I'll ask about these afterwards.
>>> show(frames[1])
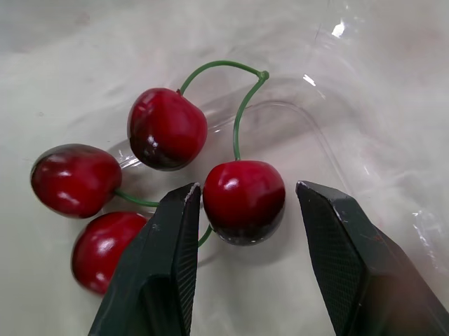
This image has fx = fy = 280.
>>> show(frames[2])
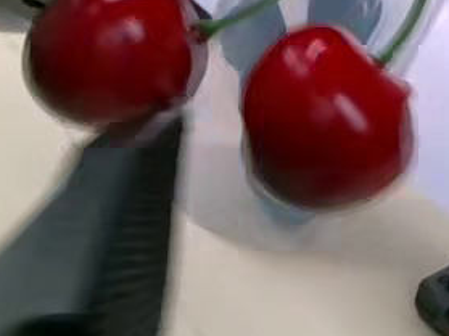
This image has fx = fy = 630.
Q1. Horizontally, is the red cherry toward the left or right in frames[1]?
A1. left

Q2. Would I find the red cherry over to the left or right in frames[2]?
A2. right

